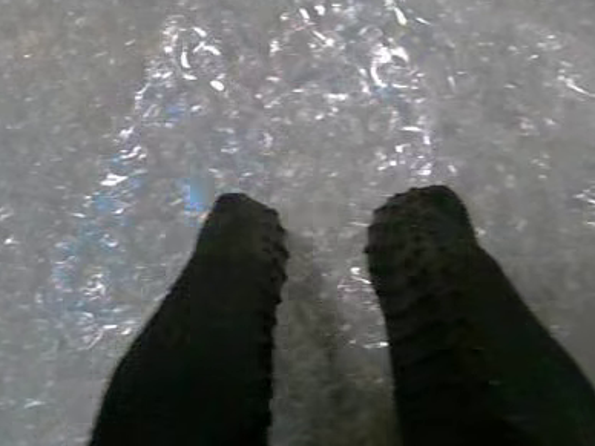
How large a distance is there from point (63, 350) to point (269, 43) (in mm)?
73

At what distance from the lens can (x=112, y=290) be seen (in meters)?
0.124

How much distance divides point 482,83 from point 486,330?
0.058 meters

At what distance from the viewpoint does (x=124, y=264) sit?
0.124 m

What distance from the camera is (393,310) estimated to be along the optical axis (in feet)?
0.270

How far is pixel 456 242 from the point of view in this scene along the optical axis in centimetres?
8.0

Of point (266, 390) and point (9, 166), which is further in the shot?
point (9, 166)

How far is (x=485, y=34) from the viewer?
0.114m

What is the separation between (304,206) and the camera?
112 mm

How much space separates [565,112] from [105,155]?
9.1cm

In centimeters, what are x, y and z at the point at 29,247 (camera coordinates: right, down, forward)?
(-5.7, 0.5, 13.3)

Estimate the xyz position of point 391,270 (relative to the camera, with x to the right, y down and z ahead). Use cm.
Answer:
(1.3, 0.6, 8.4)

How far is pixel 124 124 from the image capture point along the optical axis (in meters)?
0.131

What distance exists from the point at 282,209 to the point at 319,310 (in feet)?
0.065

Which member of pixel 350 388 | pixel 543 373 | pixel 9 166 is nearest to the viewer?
pixel 543 373

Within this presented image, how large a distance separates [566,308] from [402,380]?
4.0cm

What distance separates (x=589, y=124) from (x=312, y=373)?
0.064 metres

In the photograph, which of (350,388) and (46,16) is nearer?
(350,388)

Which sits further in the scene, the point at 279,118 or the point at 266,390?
the point at 279,118

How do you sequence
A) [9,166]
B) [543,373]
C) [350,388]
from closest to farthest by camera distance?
[543,373]
[350,388]
[9,166]

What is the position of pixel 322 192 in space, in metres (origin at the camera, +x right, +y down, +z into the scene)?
(0.005, -0.006, 0.112)

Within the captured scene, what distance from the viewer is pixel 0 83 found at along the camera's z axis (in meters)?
0.151

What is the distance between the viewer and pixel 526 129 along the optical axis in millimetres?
109
